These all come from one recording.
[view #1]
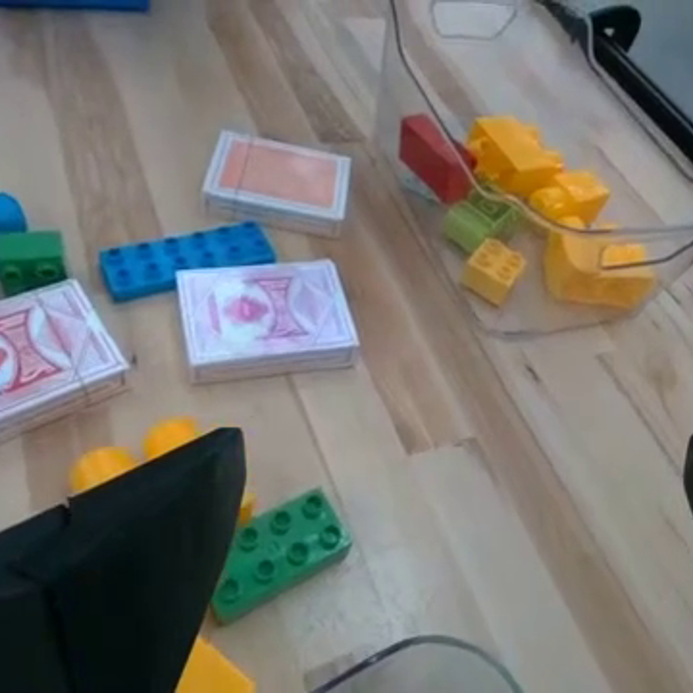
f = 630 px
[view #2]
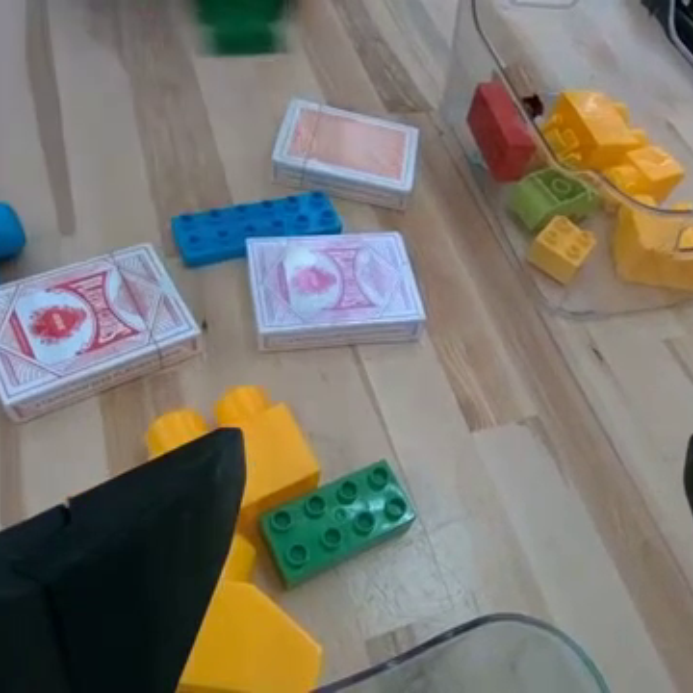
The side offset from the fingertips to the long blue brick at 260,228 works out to 3.9 inches to the left.
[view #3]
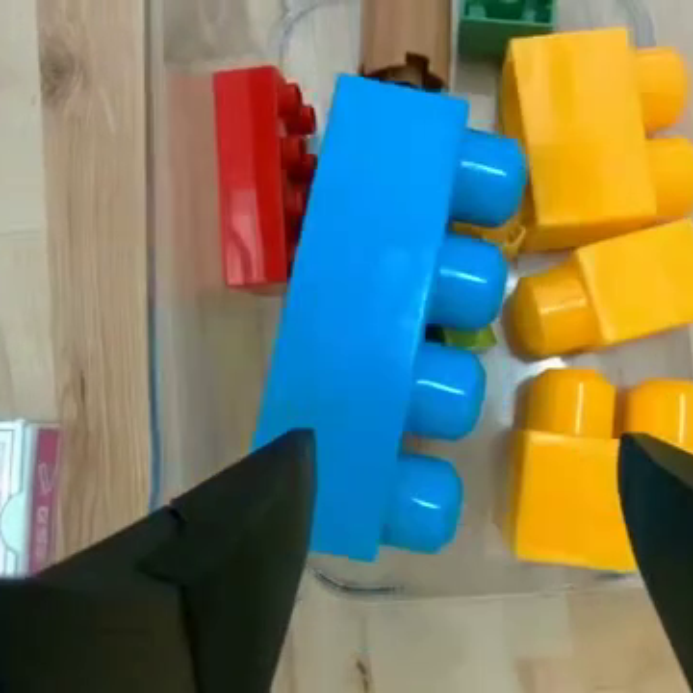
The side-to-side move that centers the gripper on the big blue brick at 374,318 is 0.8 inches to the left.
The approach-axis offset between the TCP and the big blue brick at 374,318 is 2.5 inches.
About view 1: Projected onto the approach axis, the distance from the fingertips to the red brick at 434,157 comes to 13.5 inches.
